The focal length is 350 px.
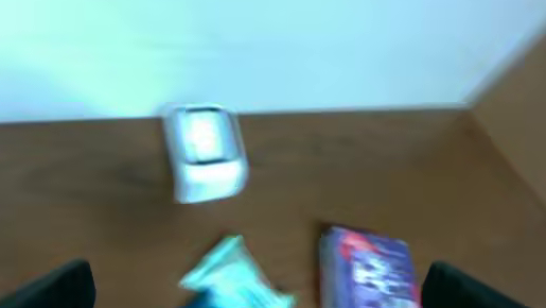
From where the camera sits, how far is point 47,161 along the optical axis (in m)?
0.45

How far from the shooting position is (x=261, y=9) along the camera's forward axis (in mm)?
467

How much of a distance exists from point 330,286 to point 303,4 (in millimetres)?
382

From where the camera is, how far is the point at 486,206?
0.73 metres

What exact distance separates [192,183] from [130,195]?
0.298 feet

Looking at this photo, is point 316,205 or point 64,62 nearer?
point 64,62

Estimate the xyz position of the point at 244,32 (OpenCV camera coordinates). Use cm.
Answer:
(-4.1, -17.2, 48.8)

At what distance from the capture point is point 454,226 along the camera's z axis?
66.1cm

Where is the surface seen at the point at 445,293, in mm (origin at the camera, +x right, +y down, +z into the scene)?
(42, 34, 86)

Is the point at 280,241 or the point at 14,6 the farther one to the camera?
the point at 280,241

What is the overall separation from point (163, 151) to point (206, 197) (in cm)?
10.2

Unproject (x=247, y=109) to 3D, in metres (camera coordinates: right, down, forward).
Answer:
(-0.048, -0.081, 0.636)

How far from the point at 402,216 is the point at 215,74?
40.9 centimetres

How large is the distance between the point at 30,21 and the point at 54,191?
0.20 m

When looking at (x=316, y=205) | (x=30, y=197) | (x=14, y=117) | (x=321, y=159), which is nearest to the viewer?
(x=30, y=197)

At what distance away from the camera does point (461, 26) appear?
675 millimetres

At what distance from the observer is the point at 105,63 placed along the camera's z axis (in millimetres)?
438

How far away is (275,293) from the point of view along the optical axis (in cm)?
45.7

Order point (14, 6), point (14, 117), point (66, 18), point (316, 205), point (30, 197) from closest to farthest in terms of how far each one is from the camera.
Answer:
point (14, 6) < point (66, 18) < point (30, 197) < point (14, 117) < point (316, 205)

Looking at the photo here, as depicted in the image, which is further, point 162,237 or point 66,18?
point 162,237

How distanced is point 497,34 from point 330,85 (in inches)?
15.48

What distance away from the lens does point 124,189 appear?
18.28 inches

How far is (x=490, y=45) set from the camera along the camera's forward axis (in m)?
0.78
